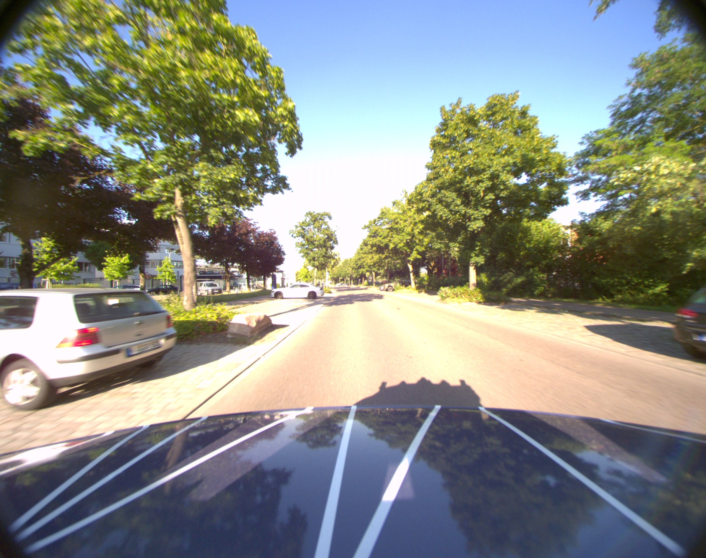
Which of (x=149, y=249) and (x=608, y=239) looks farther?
(x=149, y=249)

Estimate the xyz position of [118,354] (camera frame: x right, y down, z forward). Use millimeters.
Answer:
(-3241, 1004, 3405)

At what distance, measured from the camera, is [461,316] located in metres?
11.8

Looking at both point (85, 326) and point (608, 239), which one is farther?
point (608, 239)

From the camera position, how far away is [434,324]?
30.9 ft

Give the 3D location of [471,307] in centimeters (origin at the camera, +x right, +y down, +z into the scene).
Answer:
(713, 157, 1513)

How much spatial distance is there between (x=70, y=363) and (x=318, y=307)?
1341 cm

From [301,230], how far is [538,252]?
26.6 meters

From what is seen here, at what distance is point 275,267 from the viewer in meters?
44.3

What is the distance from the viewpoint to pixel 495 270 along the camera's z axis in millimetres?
22178

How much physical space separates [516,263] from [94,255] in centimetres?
6114

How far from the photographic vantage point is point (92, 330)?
324 centimetres

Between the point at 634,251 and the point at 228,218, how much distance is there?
1784 centimetres

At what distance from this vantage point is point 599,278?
1415 cm

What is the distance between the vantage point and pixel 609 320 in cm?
960

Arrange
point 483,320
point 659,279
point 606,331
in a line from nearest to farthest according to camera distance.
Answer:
point 606,331, point 483,320, point 659,279

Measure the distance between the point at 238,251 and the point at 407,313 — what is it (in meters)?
26.7

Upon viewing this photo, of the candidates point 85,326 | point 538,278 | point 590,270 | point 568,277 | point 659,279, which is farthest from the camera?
point 538,278

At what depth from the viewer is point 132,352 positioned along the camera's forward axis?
3613 millimetres

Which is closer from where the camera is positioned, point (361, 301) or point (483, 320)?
point (483, 320)

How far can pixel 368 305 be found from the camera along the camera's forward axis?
56.9 ft

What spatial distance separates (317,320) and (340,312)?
2879mm

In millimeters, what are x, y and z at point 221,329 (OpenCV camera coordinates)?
(-3790, 1352, 7070)
